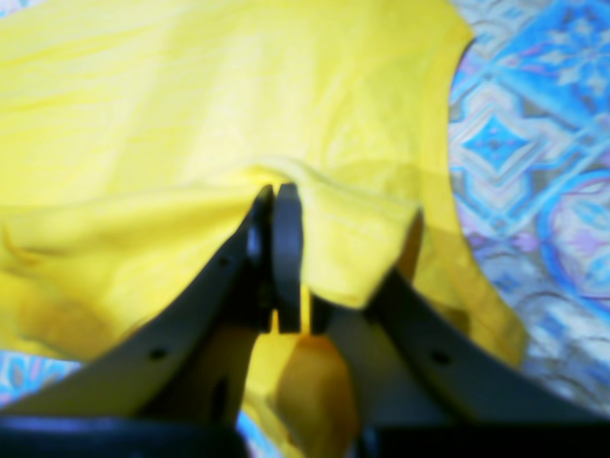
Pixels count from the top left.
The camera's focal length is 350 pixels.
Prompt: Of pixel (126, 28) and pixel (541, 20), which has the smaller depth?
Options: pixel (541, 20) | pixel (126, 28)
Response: pixel (541, 20)

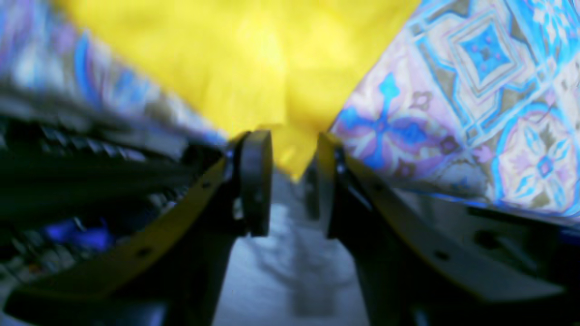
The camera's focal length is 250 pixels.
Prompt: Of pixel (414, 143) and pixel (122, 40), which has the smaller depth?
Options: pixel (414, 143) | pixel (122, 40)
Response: pixel (122, 40)

